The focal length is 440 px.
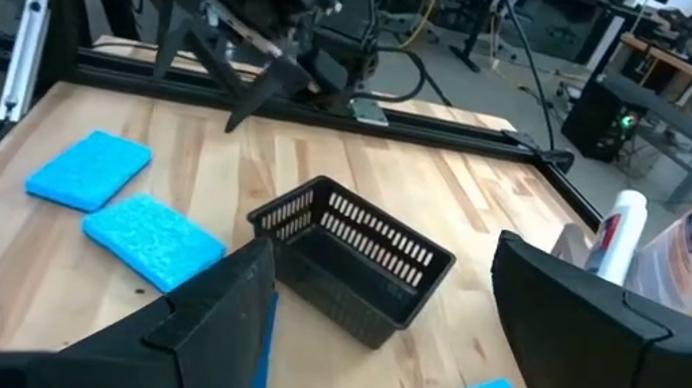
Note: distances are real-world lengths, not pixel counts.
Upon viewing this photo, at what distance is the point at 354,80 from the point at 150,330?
0.576 metres

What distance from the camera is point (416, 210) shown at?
0.536 m

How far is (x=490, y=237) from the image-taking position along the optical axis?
534mm

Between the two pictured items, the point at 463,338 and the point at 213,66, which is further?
the point at 213,66

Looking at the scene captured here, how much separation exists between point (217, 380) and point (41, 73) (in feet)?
1.941

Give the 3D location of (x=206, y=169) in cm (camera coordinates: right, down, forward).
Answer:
(-15.3, -2.7, 48.5)

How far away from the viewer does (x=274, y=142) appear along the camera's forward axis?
572mm

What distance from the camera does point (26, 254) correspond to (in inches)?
13.20

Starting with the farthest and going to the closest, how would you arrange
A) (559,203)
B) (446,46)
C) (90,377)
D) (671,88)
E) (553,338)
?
(446,46)
(671,88)
(559,203)
(553,338)
(90,377)

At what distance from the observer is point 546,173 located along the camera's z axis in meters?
0.721

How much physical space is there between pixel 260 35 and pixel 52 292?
24.6 centimetres

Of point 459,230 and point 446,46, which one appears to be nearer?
point 459,230

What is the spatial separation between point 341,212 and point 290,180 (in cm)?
10.6

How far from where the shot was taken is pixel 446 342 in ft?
1.252

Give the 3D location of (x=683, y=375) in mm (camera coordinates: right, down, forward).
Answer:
(41, 22, 53)

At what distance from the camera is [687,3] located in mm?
3302

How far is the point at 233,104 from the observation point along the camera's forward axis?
600mm

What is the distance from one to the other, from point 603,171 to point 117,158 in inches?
131.44

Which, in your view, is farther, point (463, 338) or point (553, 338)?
point (463, 338)

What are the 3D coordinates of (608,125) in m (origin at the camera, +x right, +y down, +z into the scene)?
(1.877, -0.494, 3.113)

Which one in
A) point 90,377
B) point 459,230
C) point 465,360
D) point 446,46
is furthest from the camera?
point 446,46

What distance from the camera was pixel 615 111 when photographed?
308.3 centimetres

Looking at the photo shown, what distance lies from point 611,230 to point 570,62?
516.5cm
